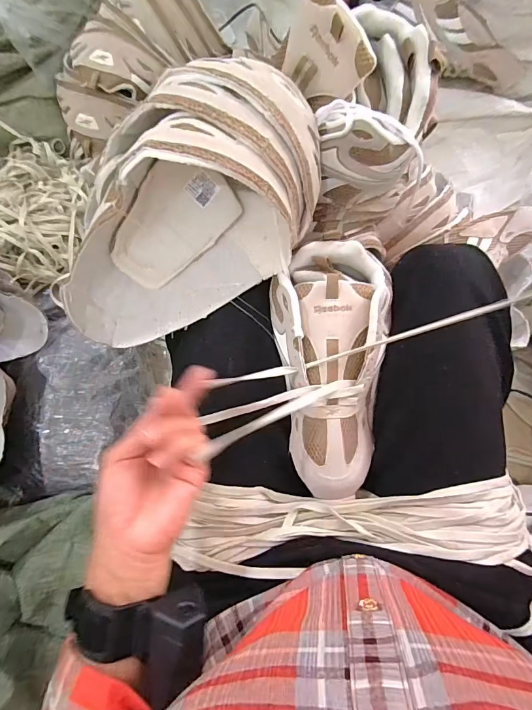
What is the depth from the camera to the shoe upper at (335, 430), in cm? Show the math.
Edges: (330, 241), (330, 499)
True span across the line of sight ≈ 24.3 cm
Apparent span = 499 - 241 = 258 px
Focal length ≈ 390 px
Depth = focal length × true span / apparent span = 390 × 24.3 / 258 = 36.7 cm
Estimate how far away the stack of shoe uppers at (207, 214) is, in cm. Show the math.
Edges: (191, 61), (189, 324)
True span across the line of sight ≈ 22.8 cm
Apparent span = √((191 - 189)² + (324 - 61)²) = 263 px
Depth = focal length × true span / apparent span = 390 × 22.8 / 263 = 33.8 cm
